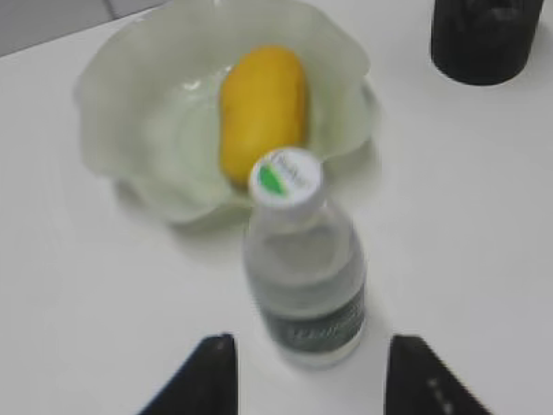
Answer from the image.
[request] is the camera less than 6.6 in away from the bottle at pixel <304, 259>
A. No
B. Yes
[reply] A
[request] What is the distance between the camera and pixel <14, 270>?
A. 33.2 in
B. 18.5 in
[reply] B
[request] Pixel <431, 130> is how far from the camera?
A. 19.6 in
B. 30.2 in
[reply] A
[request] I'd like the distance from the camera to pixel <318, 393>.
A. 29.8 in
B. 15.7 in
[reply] B
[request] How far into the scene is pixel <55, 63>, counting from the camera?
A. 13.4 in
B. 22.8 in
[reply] B
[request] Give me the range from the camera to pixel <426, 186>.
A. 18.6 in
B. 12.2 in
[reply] A
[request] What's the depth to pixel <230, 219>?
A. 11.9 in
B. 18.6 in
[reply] B
